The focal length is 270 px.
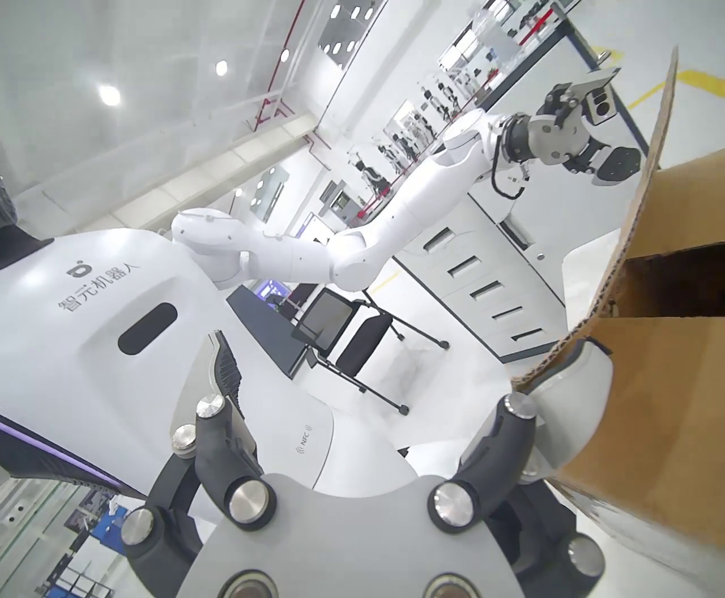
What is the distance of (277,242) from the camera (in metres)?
0.513

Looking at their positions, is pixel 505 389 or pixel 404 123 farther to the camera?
pixel 404 123

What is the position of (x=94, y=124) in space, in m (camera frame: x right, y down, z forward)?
(-3.093, -2.189, 2.902)

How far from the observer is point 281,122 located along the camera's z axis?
4.758m

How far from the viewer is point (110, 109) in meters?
2.916

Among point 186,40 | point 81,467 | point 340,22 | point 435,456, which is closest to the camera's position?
point 81,467

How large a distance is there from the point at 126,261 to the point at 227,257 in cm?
20.3

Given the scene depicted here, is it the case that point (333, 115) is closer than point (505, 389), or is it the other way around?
point (505, 389)

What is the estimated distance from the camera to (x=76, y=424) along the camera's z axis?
0.733ft

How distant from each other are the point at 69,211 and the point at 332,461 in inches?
202.84

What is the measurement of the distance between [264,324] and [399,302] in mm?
1377

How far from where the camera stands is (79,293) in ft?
0.788

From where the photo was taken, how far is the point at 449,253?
0.852 m

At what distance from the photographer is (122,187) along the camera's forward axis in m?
3.822

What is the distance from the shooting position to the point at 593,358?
0.248 feet

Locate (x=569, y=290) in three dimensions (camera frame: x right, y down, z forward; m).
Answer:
(0.357, -0.032, 0.454)

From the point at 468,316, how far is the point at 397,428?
0.738 m

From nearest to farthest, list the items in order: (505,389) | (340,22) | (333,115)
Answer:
(505,389)
(340,22)
(333,115)

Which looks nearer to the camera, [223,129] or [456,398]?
[456,398]

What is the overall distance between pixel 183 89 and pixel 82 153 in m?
1.497

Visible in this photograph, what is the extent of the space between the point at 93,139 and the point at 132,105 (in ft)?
2.056

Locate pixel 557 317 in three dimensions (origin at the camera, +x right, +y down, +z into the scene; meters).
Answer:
(0.657, 0.029, 0.896)

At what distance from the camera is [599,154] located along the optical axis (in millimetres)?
321
